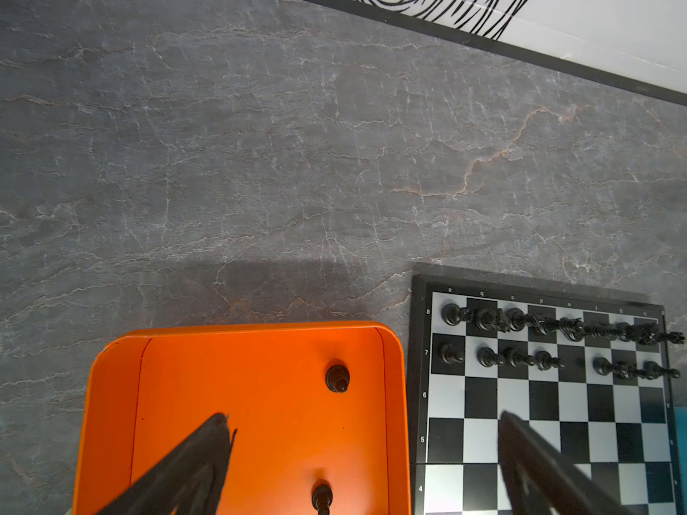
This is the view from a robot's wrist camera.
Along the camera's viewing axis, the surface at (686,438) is 25.2 cm out.
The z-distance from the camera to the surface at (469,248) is 27.8 cm.
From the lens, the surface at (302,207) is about 26.2 cm away.
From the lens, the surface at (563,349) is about 25.5 cm away.
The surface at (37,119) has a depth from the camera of 24.5 cm.
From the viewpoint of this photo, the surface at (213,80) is 27.1 cm away.
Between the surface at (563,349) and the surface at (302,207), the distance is 27.2 cm.
